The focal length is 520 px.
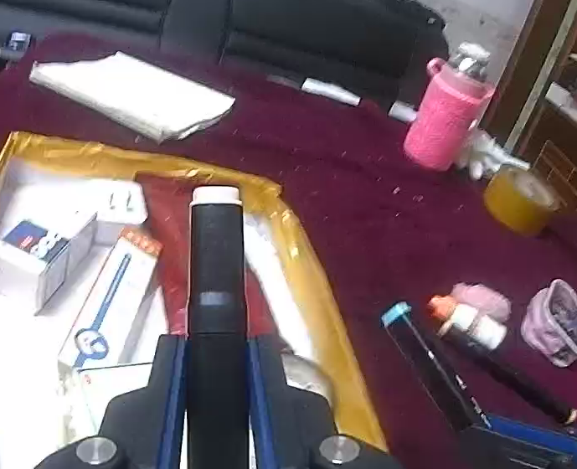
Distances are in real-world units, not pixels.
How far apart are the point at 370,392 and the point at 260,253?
13.9 cm

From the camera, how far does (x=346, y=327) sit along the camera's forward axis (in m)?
0.383

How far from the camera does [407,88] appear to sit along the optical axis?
173.7 cm

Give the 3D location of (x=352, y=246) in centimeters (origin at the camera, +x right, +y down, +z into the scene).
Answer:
(5.9, 1.1, 47.7)

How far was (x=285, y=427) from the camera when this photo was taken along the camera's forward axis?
0.087 m

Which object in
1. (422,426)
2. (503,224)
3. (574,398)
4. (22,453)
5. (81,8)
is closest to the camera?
(22,453)

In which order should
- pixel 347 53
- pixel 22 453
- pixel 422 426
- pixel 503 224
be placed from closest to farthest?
pixel 22 453, pixel 422 426, pixel 503 224, pixel 347 53

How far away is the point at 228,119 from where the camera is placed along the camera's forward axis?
612 millimetres

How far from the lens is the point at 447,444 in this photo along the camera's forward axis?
32.0cm

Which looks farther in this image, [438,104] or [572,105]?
[572,105]

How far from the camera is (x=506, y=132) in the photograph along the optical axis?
1888 millimetres

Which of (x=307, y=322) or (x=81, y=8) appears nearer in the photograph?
(x=307, y=322)

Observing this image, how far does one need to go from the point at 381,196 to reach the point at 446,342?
0.227m

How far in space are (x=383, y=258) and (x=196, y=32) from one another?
1.207 meters

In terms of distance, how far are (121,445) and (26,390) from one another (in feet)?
0.629

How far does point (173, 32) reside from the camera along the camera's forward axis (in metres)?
1.432

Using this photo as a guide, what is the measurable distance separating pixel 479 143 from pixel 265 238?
49.2cm

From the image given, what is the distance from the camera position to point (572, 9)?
158.0cm

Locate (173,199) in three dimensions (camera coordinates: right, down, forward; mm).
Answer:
(-86, -26, 379)

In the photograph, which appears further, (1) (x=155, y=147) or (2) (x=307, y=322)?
(1) (x=155, y=147)

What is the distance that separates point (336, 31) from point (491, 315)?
1386 mm

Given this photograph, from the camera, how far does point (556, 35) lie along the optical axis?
1677mm

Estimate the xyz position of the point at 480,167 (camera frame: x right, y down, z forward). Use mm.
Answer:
(305, -101, 770)
